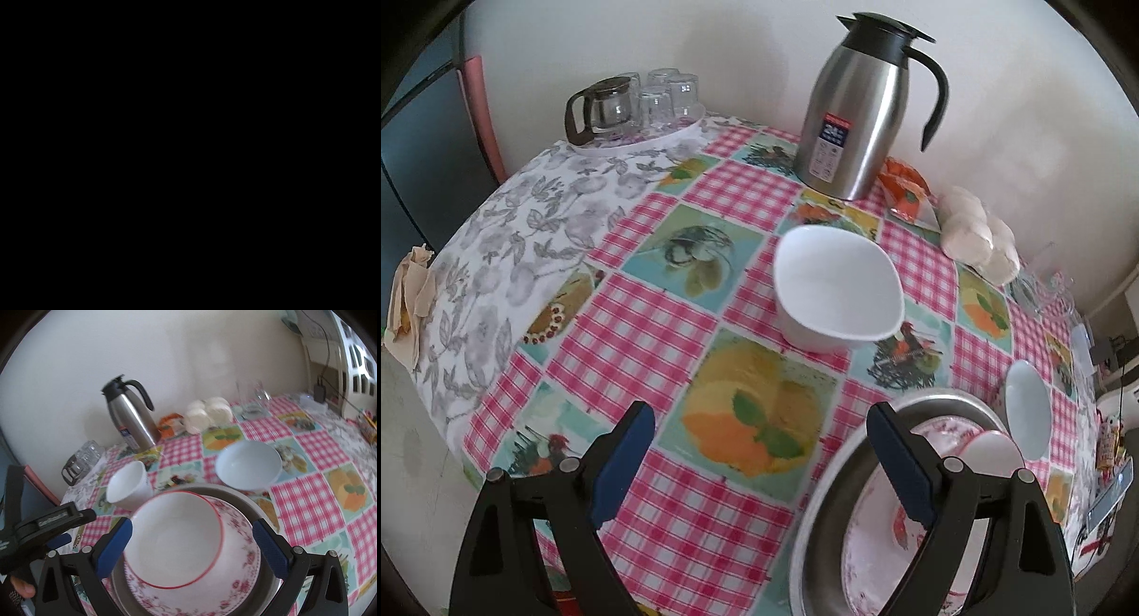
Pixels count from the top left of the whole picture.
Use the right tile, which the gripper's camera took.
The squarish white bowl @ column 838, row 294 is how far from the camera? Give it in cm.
It's roughly 28.6 centimeters from the lens.
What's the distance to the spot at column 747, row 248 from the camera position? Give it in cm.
Looks like 30.1 centimeters.
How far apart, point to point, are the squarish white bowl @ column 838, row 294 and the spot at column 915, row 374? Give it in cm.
Around 11.4 centimeters, point to point.
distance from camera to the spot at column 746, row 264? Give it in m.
The depth is 0.290 meters.
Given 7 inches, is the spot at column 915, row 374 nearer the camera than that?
No
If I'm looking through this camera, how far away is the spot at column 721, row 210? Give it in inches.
Around 12.7 inches.
